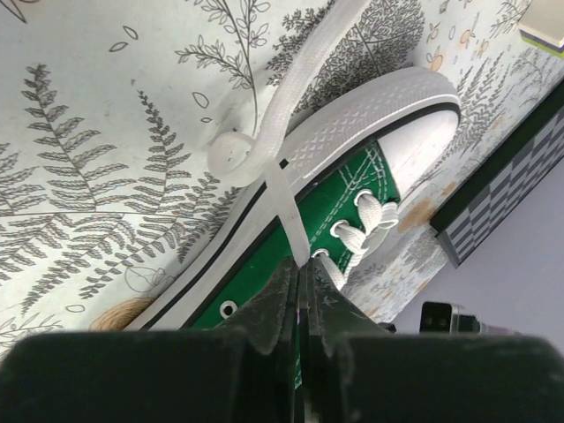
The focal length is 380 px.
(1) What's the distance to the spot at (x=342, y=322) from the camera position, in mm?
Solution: The camera is 80 mm from the spot at (x=342, y=322).
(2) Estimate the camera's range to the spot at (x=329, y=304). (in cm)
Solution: Somewhere near 9.1 cm.
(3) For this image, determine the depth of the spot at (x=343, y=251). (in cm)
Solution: 18.4 cm from the camera.
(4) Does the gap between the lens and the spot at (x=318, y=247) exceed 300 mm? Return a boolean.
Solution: False
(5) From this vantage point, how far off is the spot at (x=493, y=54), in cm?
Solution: 25.7 cm or so.
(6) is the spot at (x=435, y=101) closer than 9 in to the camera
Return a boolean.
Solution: True
